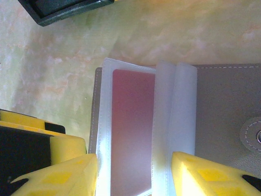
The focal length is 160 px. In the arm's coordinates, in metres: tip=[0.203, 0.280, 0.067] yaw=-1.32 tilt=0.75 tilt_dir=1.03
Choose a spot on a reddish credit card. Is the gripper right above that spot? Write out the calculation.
Reddish credit card: pixel (132, 135)
Going straight down, the gripper lands at: (136, 159)
Offset right in the picture ≈ -0.002 m
Offset up in the picture ≈ 0.014 m
Picture right, in the arm's axes = (cos(yaw), sin(yaw)) = (cos(-1.32), sin(-1.32)) = (0.248, -0.969)
Picture up, in the arm's axes = (-sin(yaw), cos(yaw)) = (0.969, 0.248)
Move = offset right × picture right + offset up × picture up = -0.002 × (0.248, -0.969) + 0.014 × (0.969, 0.248) = (0.013, 0.005) m
Goal = tip + move = (0.203, 0.280) + (0.013, 0.005) = (0.216, 0.285) m
Length of the move = √(0.013² + 0.005²) = 0.014 m
Lined up (within 0.02 m)? 0.014 < 0.02, so yes
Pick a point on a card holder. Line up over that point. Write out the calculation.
Card holder: pixel (228, 106)
Going straight down, the gripper lands at: (136, 159)
Offset right in the picture ≈ 0.047 m
Offset up in the picture ≈ 0.030 m
Picture right, in the arm's axes = (cos(yaw), sin(yaw)) = (cos(-1.32), sin(-1.32)) = (0.248, -0.969)
Picture up, in the arm's axes = (-sin(yaw), cos(yaw)) = (0.969, 0.248)
Move = offset right × picture right + offset up × picture up = 0.047 × (0.248, -0.969) + 0.030 × (0.969, 0.248) = (0.041, -0.038) m
Goal = tip + move = (0.203, 0.280) + (0.041, -0.038) = (0.244, 0.242) m
Length of the move = √(0.041² + (-0.038)²) = 0.056 m
Lined up to begin with (within 0.02 m)? 0.056 ≥ 0.02, so no
